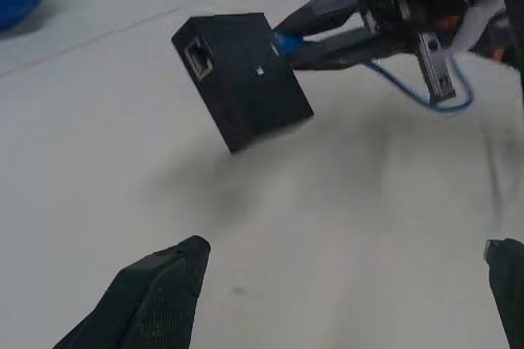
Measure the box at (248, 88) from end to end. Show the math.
Physical size ≈ 5.8 cm
Edge pixels: (212, 16), (270, 132)
Size in the image = √((270 − 212)² + (132 − 16)²) = 130 px
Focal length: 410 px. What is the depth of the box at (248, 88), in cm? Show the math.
Depth = focal length × physical size / size in the image = 410 × 5.8 / 130 = 18.3 cm
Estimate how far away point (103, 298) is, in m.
0.070
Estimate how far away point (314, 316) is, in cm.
19.6
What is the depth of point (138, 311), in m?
0.067
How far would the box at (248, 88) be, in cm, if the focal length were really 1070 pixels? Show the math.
Depth = focal length × physical size / size in the image = 1070 × 5.8 / 130 = 47.7 cm
